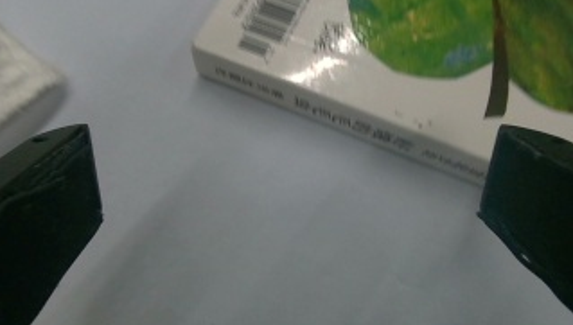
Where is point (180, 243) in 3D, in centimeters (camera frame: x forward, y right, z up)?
(11.6, -3.2, -2.4)

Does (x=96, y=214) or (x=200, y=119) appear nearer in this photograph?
(x=96, y=214)

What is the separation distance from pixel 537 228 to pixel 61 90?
141 millimetres

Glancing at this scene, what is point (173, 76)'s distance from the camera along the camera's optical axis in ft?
0.44

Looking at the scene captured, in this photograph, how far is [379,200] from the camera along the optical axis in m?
0.12

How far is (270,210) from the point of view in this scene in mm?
120

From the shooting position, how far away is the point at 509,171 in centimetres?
8.0

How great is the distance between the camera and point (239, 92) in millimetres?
133

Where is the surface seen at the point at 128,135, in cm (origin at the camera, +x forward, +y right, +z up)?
(12.5, -5.2, 0.9)

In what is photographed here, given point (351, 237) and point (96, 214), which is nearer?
point (96, 214)

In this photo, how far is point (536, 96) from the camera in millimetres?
126

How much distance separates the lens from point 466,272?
11.8 cm

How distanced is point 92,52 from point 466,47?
129 mm

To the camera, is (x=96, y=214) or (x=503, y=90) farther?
(x=503, y=90)

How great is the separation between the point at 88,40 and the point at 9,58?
0.03 meters

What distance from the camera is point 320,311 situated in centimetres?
11.2

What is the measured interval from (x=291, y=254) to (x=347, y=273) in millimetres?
17

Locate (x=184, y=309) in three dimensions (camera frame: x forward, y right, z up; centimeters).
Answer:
(11.0, -2.9, -4.1)

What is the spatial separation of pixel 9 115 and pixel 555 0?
19.1 centimetres

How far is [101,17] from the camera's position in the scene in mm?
140

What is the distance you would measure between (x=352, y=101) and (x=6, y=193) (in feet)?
0.30
